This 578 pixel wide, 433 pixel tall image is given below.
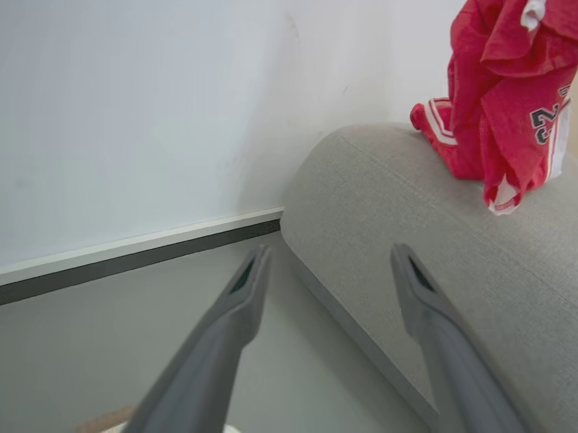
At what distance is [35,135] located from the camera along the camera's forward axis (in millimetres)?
367

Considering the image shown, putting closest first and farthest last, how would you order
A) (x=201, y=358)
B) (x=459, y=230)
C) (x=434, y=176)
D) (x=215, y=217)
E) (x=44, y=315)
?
1. (x=201, y=358)
2. (x=459, y=230)
3. (x=434, y=176)
4. (x=44, y=315)
5. (x=215, y=217)

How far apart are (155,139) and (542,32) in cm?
47.4

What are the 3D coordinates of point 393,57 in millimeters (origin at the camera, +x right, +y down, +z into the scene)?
(226, -345, 623)

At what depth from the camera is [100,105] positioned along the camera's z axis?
386 millimetres

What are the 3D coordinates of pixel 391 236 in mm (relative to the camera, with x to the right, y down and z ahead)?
(134, 26, 372)

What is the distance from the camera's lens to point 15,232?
0.416 metres

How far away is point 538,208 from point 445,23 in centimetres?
52.5

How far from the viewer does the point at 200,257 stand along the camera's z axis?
0.620 m

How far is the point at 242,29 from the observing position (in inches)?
16.74

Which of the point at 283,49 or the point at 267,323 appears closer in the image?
the point at 283,49

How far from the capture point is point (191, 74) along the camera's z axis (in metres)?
0.424

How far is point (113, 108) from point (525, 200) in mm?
546

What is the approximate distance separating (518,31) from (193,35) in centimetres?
36.8

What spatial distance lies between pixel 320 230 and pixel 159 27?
1.101ft

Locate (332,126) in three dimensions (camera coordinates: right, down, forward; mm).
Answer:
(96, -198, 648)

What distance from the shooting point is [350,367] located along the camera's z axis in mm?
494

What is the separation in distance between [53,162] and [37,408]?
0.301 meters

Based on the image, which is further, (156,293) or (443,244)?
(156,293)

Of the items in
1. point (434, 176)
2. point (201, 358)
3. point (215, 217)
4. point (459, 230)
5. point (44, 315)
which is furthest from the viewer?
point (215, 217)

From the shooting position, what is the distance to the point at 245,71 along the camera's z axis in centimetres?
46.5

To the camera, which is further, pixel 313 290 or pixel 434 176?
pixel 313 290

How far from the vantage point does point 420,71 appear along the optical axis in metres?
0.704
